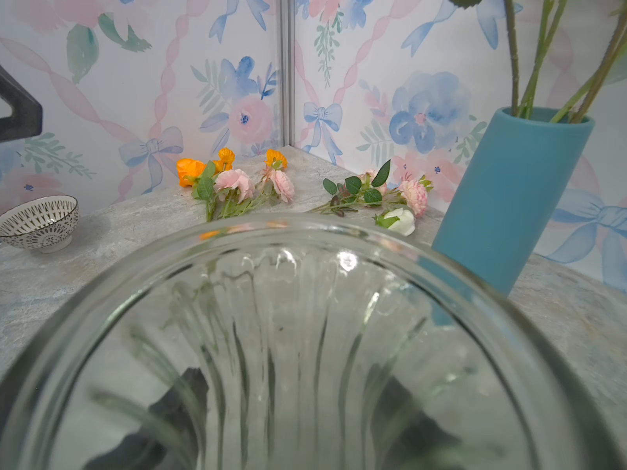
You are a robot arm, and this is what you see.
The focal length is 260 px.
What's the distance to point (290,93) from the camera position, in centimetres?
75.0
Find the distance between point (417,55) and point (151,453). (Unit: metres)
0.614
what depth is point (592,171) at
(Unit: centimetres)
41.2
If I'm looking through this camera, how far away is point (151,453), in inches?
2.3
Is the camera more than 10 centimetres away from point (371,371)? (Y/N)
N
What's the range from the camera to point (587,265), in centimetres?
45.1
